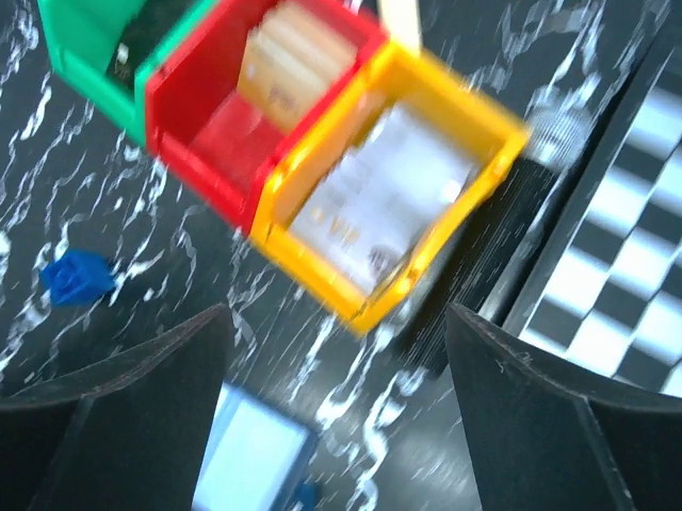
Q: Relative position in the image: is the red bin @ (x=214, y=138) right or left of the yellow bin @ (x=399, y=75)? Return JSON.
A: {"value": "left"}
Q: which way do i move the gripper sideways to get away from the small blue block @ (x=79, y=277)? Return JSON.
A: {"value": "right"}
Q: The small blue block @ (x=79, y=277) is the goal: which vertical direction on screen gets the yellow bin @ (x=399, y=75) there? Return JSON.
A: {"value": "down"}
